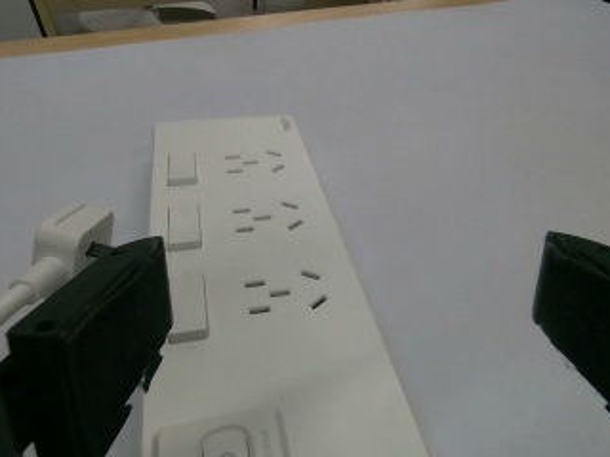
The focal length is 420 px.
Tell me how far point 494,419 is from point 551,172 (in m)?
0.192

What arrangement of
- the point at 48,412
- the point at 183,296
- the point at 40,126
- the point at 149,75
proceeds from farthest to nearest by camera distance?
the point at 149,75
the point at 40,126
the point at 183,296
the point at 48,412

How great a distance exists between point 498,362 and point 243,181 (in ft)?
0.482

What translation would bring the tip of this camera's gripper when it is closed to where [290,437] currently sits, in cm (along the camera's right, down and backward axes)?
(-1.5, 5.7, -1.4)

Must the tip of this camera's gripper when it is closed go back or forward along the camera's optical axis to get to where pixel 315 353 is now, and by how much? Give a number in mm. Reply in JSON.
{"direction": "forward", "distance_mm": 35}

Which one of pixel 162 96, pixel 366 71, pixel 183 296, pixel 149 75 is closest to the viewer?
pixel 183 296

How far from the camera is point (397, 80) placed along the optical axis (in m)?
0.366

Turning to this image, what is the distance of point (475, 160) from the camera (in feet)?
0.938

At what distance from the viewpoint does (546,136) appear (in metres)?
0.315

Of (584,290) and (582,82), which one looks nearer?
(584,290)

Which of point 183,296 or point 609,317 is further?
point 183,296

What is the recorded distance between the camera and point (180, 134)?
243 millimetres

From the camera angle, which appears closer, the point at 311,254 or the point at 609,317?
the point at 609,317

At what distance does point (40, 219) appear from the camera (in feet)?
0.726

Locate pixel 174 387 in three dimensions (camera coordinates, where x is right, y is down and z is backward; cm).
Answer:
(-4.3, 5.3, -13.7)

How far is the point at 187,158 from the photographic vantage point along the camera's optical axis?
22.3 cm

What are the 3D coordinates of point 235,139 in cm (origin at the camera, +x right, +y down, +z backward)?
(-4.1, -5.2, -24.2)

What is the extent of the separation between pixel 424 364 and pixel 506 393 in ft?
0.112

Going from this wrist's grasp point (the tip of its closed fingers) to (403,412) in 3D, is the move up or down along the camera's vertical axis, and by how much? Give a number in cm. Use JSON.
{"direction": "down", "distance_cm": 5.3}

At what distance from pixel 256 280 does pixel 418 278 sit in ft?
0.283

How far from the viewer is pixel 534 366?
0.582ft

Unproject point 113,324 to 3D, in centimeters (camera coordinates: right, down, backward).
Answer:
(-3.2, 1.6, -7.0)

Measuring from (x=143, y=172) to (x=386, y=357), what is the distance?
185mm

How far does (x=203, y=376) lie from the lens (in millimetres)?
141

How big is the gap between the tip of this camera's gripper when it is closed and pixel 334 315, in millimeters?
54

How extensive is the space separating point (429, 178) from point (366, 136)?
5.9cm

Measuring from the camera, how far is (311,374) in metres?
0.143
